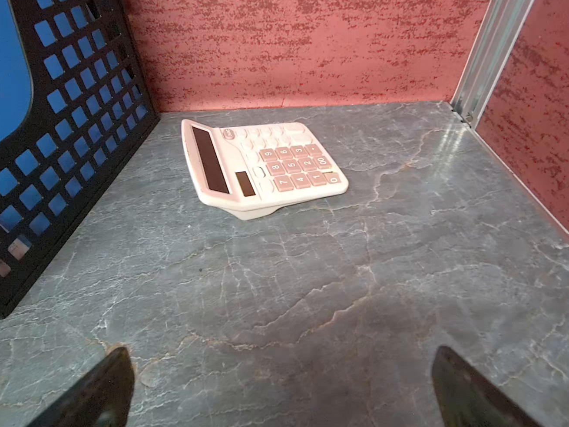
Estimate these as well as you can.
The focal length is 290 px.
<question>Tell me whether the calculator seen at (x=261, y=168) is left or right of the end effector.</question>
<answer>left</answer>
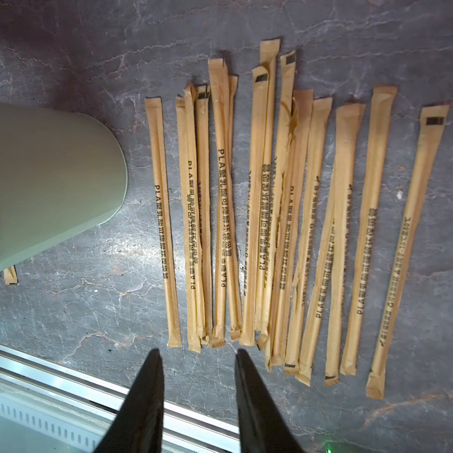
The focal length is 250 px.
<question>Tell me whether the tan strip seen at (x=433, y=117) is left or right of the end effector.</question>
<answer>right</answer>
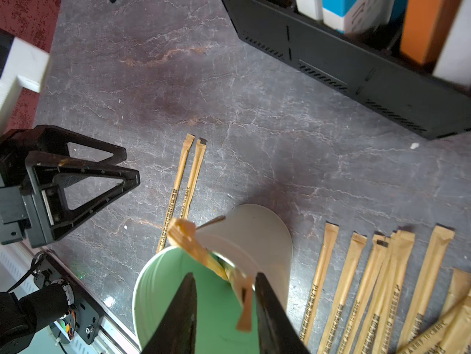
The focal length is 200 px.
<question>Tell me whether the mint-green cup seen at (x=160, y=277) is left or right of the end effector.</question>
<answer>left</answer>
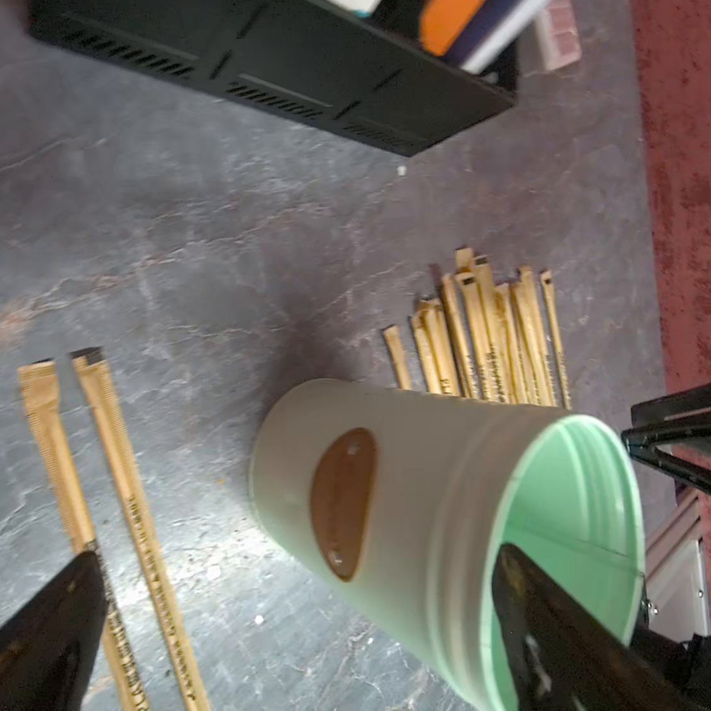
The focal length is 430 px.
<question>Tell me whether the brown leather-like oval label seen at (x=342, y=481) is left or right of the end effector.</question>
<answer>right</answer>
